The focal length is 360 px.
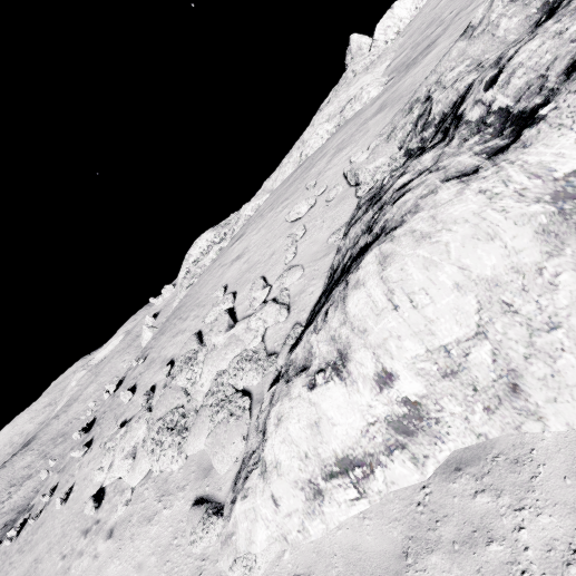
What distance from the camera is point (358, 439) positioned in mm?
4858

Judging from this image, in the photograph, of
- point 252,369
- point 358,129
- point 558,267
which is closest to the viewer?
point 558,267

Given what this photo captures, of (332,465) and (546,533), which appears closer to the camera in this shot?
(546,533)

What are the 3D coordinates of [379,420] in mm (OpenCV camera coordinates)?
(1212, 1750, 4854)

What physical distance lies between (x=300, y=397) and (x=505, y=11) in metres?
11.0

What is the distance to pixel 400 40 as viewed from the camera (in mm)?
21396

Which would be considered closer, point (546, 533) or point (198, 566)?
point (546, 533)

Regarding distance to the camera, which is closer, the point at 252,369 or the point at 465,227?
the point at 465,227

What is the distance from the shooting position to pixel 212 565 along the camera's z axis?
19.1ft

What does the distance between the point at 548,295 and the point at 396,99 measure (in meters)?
11.9

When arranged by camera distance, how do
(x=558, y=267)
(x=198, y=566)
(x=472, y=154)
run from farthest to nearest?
(x=198, y=566)
(x=472, y=154)
(x=558, y=267)

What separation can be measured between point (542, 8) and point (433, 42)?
7815 millimetres

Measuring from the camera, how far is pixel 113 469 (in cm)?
930

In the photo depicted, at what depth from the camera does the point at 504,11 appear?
29.7 ft

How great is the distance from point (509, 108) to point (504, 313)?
326 cm

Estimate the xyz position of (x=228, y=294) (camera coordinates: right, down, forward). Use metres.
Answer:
(-1.97, 0.19, 11.85)

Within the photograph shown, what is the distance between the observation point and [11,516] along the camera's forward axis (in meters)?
49.0

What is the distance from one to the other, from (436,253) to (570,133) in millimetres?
2117

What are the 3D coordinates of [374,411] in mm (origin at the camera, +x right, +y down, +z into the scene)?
(1152, 1631, 4848)

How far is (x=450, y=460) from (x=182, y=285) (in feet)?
66.4

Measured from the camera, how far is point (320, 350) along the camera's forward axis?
5.71 metres

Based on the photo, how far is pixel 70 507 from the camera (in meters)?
11.0

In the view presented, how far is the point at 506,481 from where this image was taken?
4.00m
